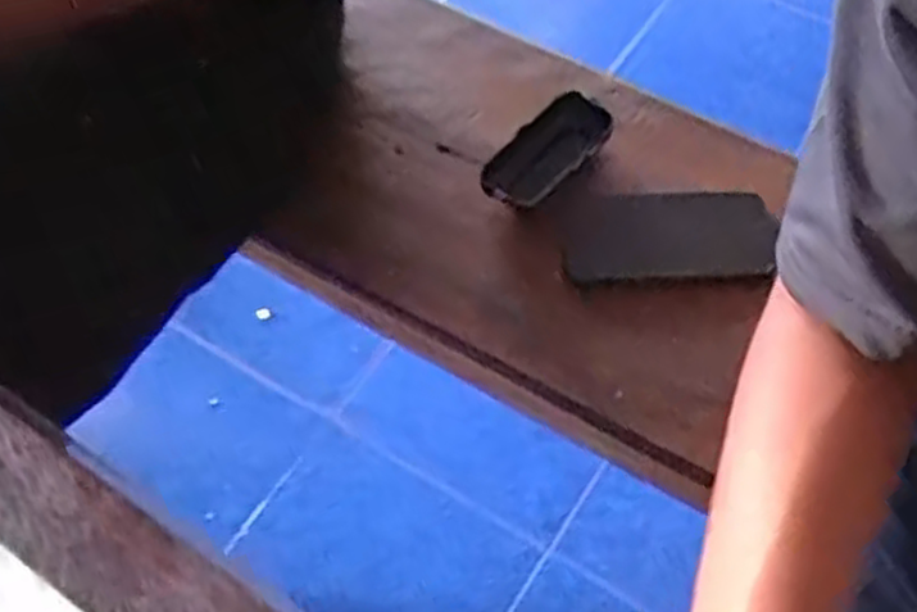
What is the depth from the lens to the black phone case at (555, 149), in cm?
71.1
